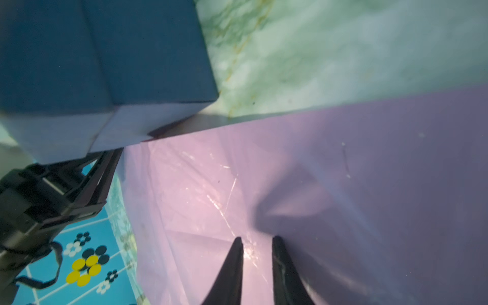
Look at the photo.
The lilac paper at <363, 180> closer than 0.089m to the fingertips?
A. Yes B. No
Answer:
A. Yes
